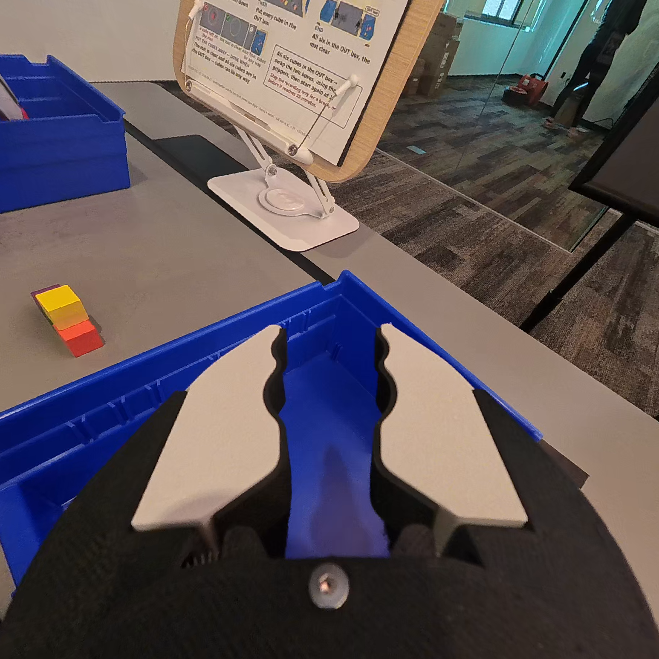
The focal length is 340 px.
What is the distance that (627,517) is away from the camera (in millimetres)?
320

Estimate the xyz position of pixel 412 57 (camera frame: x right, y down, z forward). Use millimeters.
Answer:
(78, -252, 333)

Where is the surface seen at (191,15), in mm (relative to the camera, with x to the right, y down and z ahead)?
(-167, -380, 442)

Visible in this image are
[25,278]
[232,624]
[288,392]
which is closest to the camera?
[232,624]

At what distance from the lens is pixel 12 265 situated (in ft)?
1.261

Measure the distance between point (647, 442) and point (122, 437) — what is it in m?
0.543

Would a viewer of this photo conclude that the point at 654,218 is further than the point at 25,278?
Yes

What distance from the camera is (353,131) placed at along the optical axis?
14.66 inches

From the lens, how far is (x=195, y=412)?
0.283 ft

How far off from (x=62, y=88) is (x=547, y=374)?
81.5 centimetres

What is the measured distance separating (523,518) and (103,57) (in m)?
3.504

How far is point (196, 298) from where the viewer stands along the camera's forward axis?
405 millimetres

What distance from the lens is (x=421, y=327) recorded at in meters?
0.450

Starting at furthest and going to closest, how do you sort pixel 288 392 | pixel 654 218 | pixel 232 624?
pixel 654 218 → pixel 288 392 → pixel 232 624

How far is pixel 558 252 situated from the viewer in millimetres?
2323

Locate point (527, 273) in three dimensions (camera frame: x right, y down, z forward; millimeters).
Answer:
(1186, -331, 2054)

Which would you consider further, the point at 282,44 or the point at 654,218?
the point at 654,218

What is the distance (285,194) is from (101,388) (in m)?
0.461

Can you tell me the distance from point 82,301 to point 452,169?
3236 mm

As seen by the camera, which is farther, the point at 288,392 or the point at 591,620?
the point at 288,392

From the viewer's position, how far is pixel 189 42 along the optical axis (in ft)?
1.527

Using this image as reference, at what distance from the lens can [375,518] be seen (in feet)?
0.899

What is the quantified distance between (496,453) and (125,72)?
3.555 m
